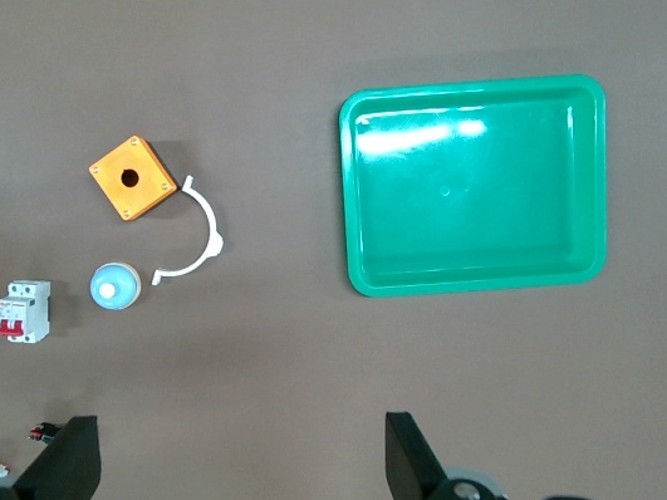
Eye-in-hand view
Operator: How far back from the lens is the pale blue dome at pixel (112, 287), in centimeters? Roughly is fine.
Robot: 62 centimeters, roughly.
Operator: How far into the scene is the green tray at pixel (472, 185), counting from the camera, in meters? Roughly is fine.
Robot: The camera is 0.64 meters from the green tray at pixel (472, 185).
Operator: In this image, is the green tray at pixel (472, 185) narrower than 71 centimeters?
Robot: yep
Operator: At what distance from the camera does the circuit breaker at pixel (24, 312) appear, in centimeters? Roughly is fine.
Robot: Roughly 60 centimeters.
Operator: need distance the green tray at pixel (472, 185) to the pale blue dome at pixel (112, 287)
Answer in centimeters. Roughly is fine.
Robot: It comes to 49 centimeters.
